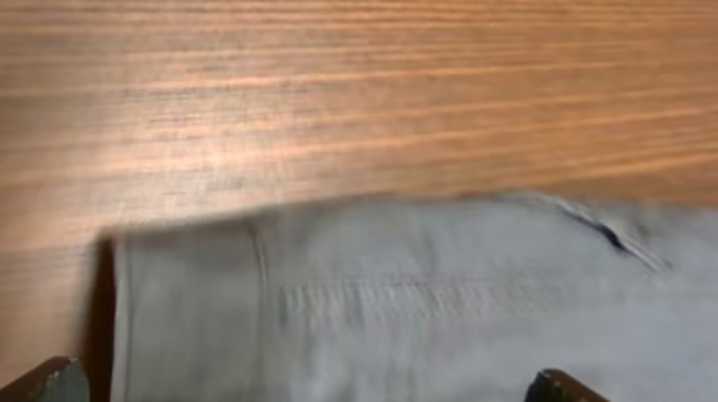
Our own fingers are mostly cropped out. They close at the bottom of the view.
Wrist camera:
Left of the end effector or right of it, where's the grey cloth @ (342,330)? Pretty sure it's right.
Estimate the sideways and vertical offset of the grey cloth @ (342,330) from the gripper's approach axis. Move 0.5 inches to the right and 2.5 inches down.
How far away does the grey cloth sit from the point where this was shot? The depth is 8.0 inches.
